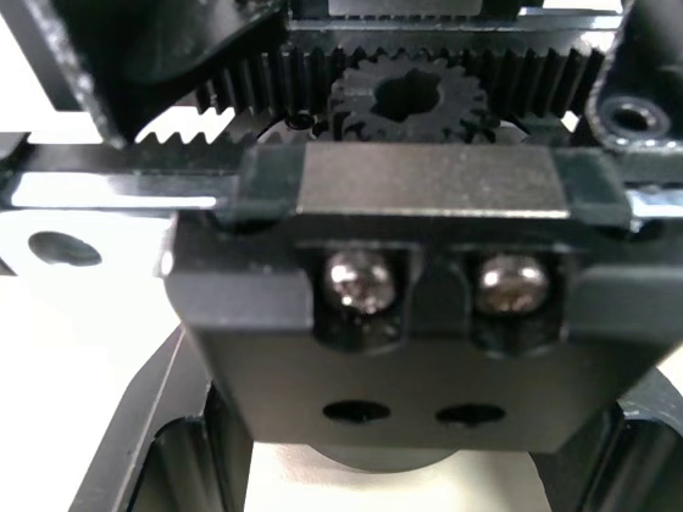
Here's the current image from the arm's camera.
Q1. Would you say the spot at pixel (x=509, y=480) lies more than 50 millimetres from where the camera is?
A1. yes

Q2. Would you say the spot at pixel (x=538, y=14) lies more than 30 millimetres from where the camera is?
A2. yes

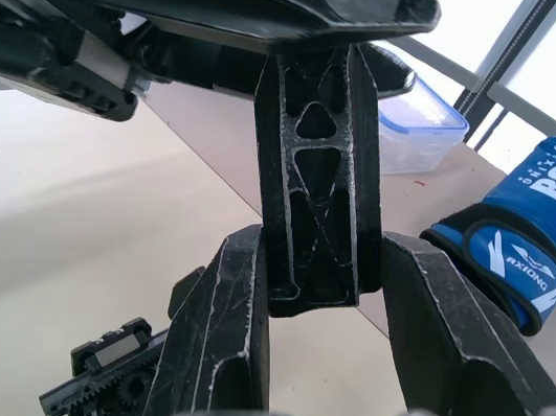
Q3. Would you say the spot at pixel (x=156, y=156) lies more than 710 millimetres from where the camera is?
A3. no

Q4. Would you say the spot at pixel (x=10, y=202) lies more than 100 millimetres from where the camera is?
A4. yes

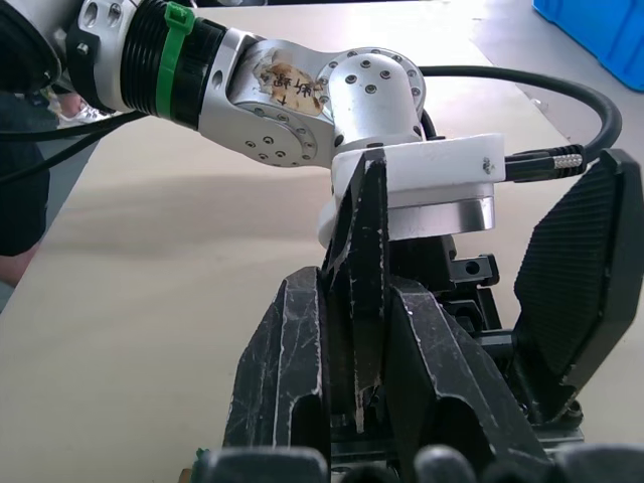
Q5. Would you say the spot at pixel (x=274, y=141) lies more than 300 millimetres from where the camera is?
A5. no

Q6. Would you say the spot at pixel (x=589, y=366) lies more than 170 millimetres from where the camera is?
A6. no

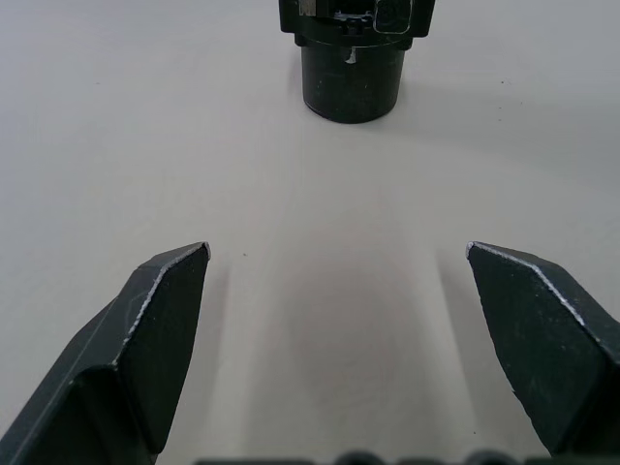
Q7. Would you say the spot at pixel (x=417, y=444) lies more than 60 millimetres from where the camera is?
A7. yes

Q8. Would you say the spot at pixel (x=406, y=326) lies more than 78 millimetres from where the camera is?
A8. yes

